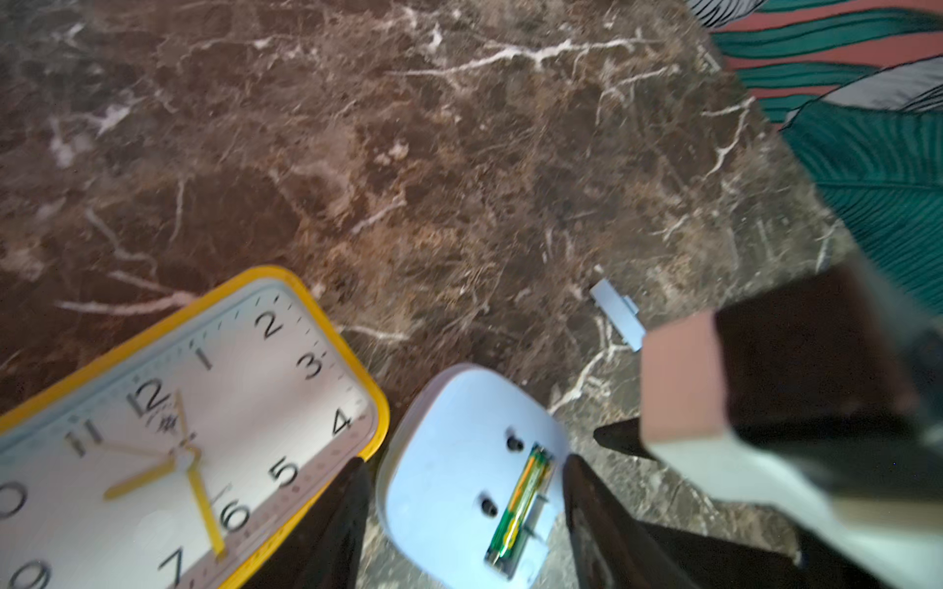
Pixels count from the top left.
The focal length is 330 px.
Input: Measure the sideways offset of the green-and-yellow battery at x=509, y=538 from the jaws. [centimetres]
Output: right 2.2
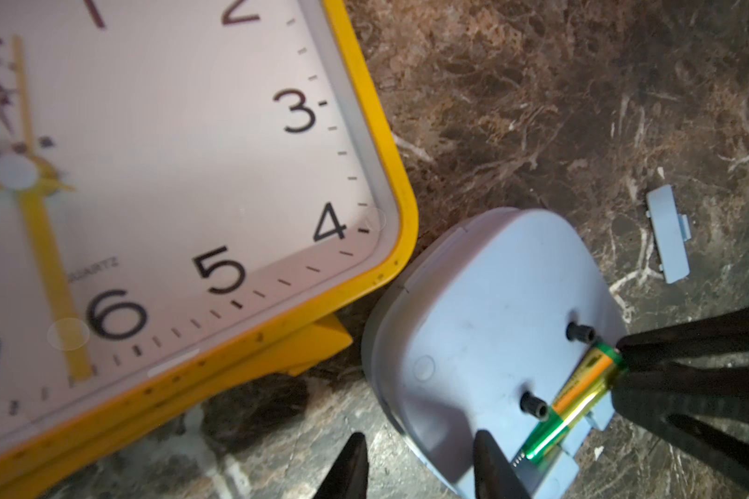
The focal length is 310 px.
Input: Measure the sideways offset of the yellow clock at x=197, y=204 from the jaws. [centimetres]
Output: left 5.3
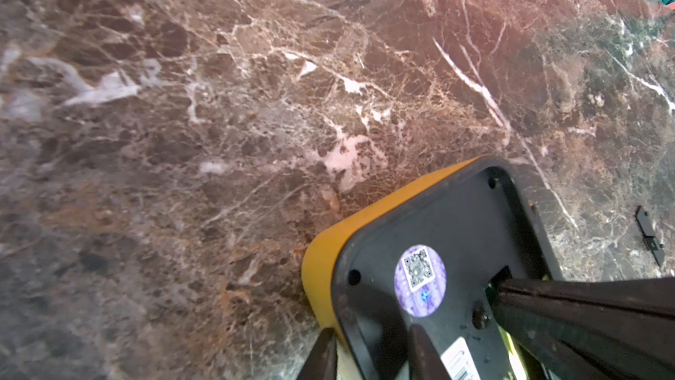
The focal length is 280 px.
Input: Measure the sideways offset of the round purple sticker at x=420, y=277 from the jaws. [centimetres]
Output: right 1.8
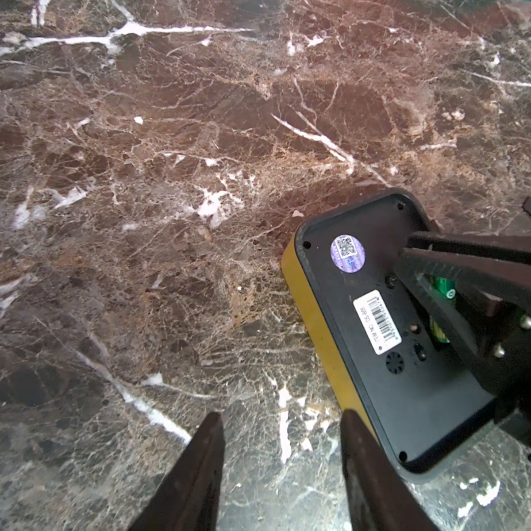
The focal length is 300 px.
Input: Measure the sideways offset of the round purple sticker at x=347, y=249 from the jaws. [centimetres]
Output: right 4.3
